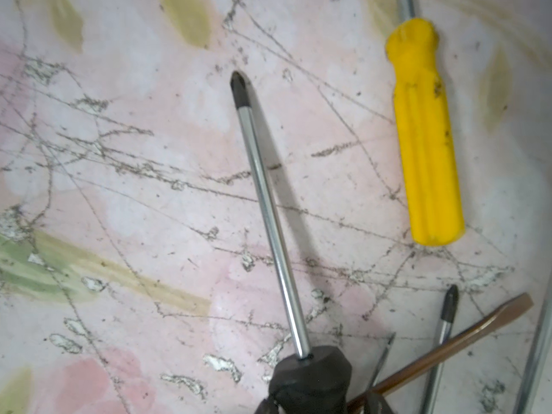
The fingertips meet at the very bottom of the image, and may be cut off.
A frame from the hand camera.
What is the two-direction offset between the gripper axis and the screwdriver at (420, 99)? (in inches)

1.2 in right; 3.4 in up

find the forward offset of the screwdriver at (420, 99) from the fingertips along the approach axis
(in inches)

1.5 in

